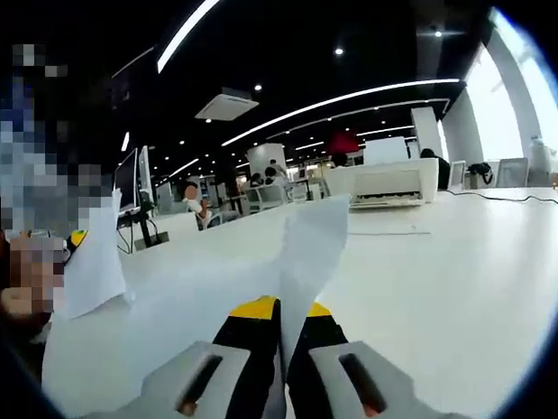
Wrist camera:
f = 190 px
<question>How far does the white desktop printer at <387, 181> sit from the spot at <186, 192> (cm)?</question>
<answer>~272.1cm</answer>
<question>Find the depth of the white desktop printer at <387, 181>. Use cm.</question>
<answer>~57.7cm</answer>
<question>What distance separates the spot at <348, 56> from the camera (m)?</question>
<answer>~2.164m</answer>
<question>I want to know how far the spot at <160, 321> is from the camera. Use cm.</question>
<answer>~15.5cm</answer>
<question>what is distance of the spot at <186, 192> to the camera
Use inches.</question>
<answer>~103.6in</answer>
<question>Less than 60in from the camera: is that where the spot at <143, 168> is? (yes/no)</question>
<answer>no</answer>
